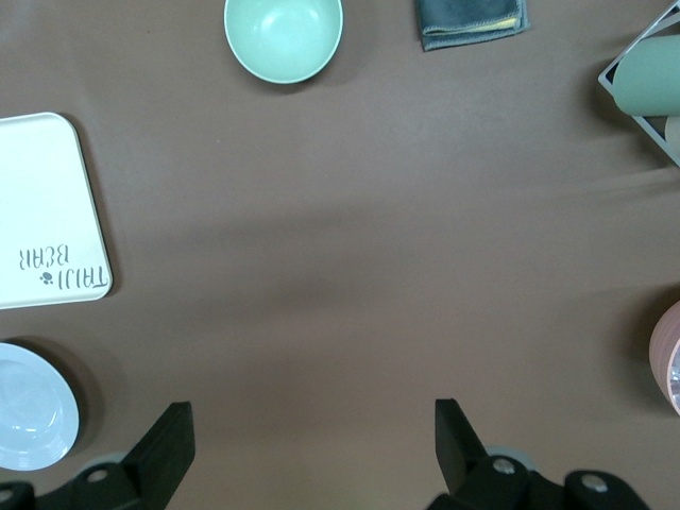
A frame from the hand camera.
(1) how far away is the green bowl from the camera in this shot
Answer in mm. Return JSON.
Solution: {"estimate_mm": 506}
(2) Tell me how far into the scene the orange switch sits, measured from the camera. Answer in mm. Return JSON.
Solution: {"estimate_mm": null}
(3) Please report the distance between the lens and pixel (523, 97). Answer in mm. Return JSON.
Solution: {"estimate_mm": 505}
